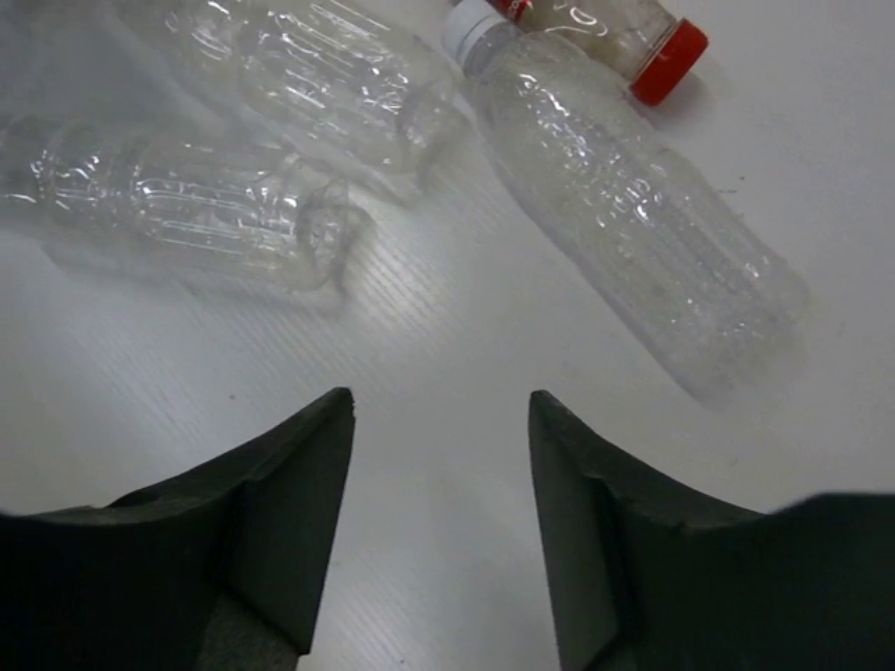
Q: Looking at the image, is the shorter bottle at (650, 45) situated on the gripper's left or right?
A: right
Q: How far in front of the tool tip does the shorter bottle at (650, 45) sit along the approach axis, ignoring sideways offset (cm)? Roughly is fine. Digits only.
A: 20
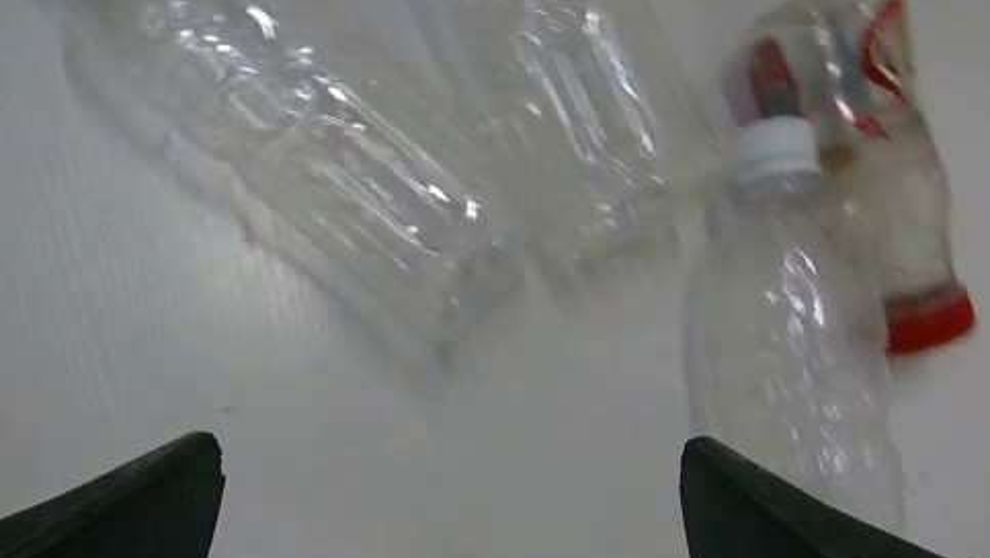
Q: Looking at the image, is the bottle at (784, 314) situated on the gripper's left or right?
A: right
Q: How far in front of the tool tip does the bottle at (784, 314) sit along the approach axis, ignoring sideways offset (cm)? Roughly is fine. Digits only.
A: 12
